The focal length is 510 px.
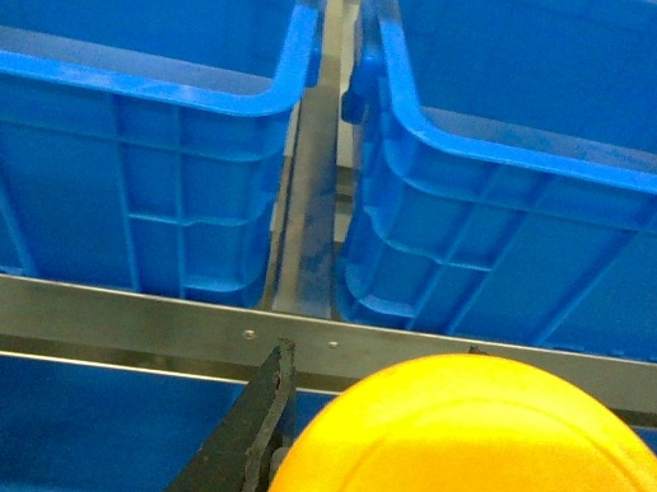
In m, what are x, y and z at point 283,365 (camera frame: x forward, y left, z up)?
(0.091, 0.008, -0.021)

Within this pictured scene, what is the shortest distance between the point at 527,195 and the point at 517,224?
0.81 inches

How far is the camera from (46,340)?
0.333 meters

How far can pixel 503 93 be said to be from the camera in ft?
1.807

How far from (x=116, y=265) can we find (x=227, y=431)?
0.808 ft

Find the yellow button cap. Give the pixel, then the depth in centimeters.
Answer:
[489,459], 6.8 centimeters

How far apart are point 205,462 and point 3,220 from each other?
0.259m

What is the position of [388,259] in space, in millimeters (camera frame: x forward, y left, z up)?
(292, -34, -8)

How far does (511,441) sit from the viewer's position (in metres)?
0.070

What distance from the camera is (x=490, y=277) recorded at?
11.63 inches

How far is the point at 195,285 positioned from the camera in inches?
11.88

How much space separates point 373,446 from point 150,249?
0.242 m

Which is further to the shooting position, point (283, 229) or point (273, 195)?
point (283, 229)

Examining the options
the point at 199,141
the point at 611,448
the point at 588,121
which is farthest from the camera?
the point at 588,121

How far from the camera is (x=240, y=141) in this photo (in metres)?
0.233

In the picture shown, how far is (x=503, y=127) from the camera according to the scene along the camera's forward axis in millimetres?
570

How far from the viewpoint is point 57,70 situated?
213mm

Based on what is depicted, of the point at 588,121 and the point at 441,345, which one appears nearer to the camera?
the point at 441,345
